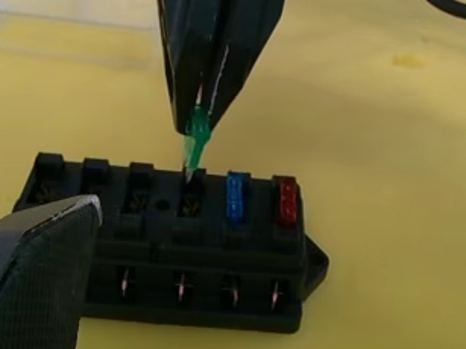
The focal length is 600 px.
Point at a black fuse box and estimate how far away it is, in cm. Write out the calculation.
Position in the image: (210, 251)
Endpoints: (162, 322), (177, 171)
Size in pixels = sqrt((177 - 162)^2 + (322 - 171)^2) = 152 px
Actual size ≈ 4.8 cm
Depth = focal length * actual size / size in pixels = 600 * 4.8 / 152 = 18.9 cm
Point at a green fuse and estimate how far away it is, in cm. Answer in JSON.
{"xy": [196, 137], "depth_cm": 17.7}
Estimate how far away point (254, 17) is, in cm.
17.1
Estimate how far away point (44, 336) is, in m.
0.076
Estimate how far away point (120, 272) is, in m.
0.181
